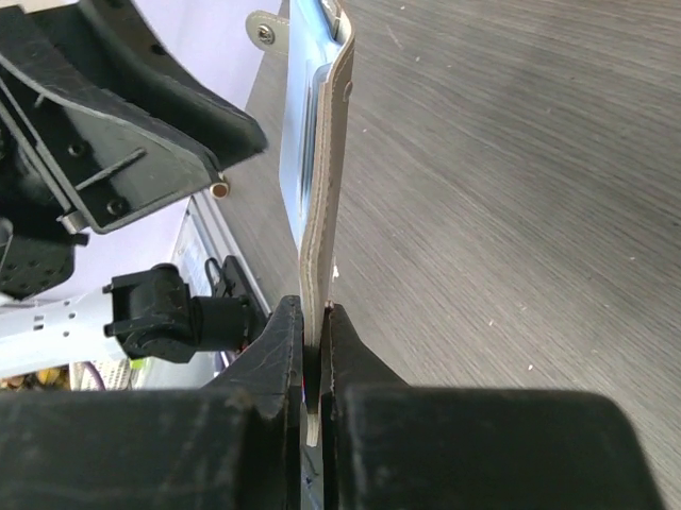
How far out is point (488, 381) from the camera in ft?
0.912

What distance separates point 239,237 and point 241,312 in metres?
0.119

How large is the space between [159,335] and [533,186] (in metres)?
0.352

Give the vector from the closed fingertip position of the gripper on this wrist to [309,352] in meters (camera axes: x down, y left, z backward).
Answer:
(0.004, -0.001, 0.050)

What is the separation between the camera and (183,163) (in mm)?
171

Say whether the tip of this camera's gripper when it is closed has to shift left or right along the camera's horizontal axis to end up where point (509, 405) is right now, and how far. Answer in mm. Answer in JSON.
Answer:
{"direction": "right", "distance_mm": 21}

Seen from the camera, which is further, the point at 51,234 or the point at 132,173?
the point at 51,234

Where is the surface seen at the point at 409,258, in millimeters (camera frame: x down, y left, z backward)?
(3, -50, -342)

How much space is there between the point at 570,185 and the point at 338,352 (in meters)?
0.206

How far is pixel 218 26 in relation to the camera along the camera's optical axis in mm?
606

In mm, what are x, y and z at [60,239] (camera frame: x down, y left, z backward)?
(-10, 188, -300)

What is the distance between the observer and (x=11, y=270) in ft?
0.989

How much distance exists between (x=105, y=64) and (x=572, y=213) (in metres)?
0.244

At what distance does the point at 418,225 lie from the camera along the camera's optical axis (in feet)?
1.108

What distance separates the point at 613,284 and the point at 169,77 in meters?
0.229

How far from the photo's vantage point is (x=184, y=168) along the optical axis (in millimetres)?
172

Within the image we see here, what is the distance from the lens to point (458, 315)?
0.301 meters

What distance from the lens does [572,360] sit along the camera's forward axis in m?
0.240

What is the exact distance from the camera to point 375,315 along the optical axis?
0.366 metres

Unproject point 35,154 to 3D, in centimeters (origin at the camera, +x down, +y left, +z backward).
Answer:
(-4.6, 14.1, -20.6)

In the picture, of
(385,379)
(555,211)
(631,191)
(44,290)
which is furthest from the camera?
(44,290)

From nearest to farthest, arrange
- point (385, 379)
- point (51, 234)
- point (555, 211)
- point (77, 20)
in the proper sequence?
1. point (385, 379)
2. point (77, 20)
3. point (555, 211)
4. point (51, 234)

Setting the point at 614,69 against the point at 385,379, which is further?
the point at 614,69

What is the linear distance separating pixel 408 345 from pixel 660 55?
222 millimetres

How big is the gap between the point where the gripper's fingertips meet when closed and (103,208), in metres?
0.119

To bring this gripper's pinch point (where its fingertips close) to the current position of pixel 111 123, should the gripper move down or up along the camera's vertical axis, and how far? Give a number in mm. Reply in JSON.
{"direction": "up", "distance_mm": 71}

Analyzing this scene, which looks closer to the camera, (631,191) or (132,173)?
(132,173)
